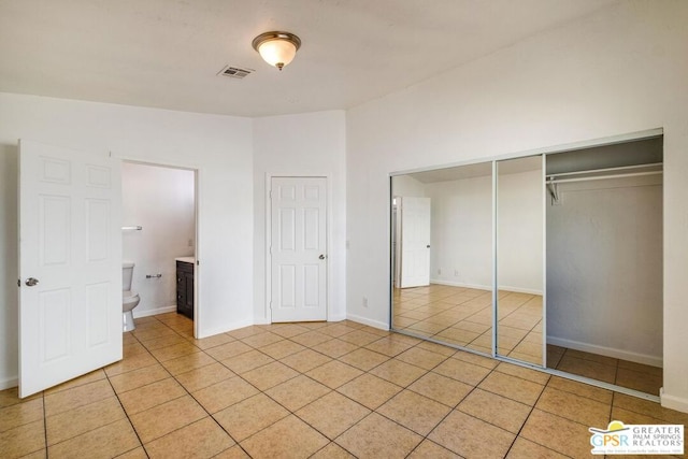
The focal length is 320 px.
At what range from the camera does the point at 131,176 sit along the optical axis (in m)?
4.66

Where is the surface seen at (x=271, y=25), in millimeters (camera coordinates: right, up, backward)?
(-532, 1496, -2342)

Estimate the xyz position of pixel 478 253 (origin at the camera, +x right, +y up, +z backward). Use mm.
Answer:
(1448, -254, -3432)

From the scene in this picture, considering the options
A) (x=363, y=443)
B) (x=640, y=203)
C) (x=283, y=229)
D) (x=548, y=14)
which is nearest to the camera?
(x=363, y=443)

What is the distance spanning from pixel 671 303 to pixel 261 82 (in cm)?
388

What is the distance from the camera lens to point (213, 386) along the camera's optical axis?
2693 mm

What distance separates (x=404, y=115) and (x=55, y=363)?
13.8 feet

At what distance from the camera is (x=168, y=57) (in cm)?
269

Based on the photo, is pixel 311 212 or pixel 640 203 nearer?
pixel 640 203

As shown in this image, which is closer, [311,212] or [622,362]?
[622,362]

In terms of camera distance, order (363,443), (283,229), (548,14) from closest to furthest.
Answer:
(363,443), (548,14), (283,229)

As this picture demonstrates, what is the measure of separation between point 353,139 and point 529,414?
354cm

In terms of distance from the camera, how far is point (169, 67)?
9.33ft

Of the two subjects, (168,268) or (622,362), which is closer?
(622,362)

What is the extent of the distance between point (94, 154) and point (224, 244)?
165 cm

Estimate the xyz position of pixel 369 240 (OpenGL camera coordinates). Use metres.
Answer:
(0.34, -0.14, -4.25)

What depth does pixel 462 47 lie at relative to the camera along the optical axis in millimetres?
2885

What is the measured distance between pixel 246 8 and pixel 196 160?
2.20 meters

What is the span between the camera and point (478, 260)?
135 inches

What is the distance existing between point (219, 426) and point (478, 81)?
12.1 ft

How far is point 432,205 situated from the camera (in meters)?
3.78

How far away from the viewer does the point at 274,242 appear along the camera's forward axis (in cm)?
439

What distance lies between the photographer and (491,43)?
2854 millimetres
